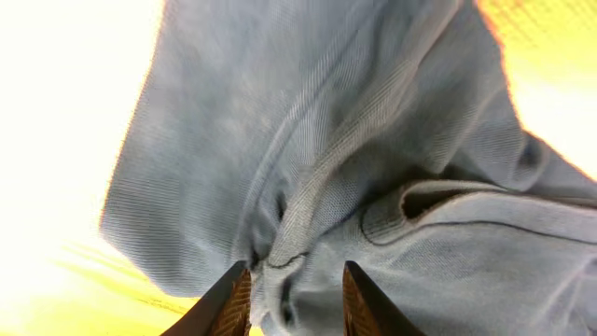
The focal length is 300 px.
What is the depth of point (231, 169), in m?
0.163
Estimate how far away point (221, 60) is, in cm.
13.3
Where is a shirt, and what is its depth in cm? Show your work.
Pixel: (308, 187)
Edge pixels: (116, 167), (574, 167)
Apparent size = 574 − 116 = 458 px
True size ≈ 25.4 cm
Distance from the camera = focal length × true size ÷ apparent size = 300 × 25.4 ÷ 458 = 16.6 cm
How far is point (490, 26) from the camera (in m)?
0.132
